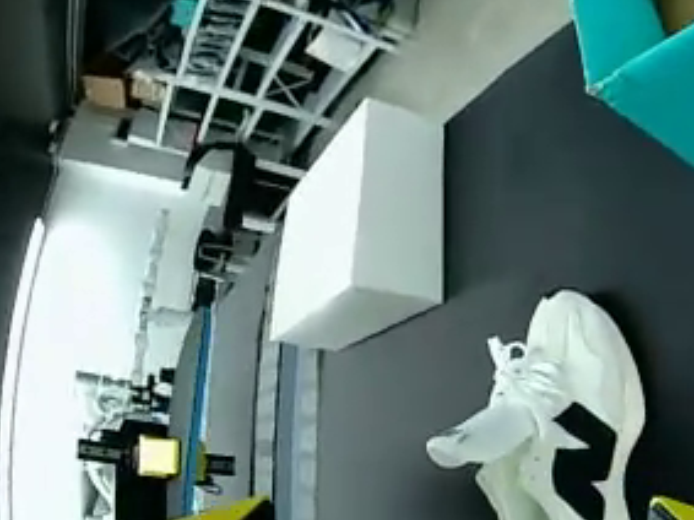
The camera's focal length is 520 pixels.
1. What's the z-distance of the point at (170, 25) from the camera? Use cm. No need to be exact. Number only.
333
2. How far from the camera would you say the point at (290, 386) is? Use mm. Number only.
1333
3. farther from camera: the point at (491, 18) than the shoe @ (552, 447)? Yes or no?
Yes.
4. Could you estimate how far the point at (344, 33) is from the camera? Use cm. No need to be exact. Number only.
335
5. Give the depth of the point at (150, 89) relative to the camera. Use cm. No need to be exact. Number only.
439
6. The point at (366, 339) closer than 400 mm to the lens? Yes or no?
No.
